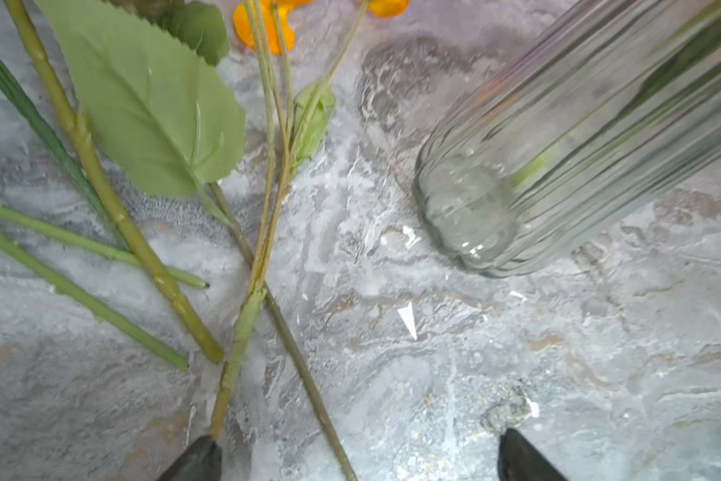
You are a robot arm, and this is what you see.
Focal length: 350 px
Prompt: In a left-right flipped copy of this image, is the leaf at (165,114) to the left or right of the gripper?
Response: right

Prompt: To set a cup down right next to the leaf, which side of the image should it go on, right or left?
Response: left

